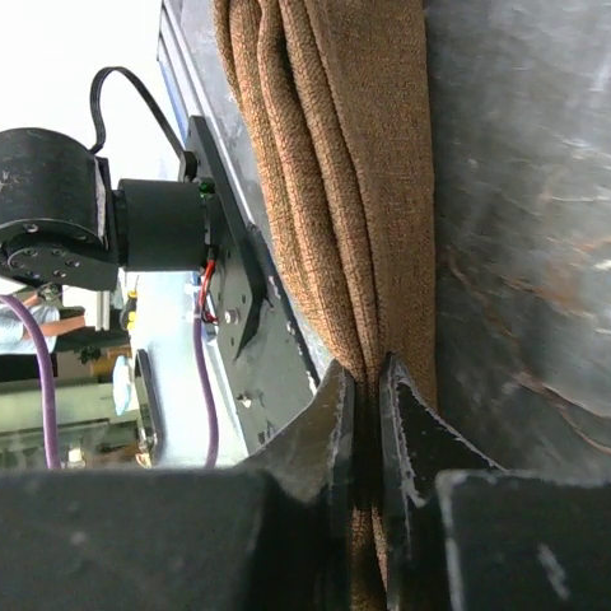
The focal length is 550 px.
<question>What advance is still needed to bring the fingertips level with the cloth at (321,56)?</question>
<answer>5.7 centimetres.</answer>
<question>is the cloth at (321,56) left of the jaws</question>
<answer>Yes.</answer>
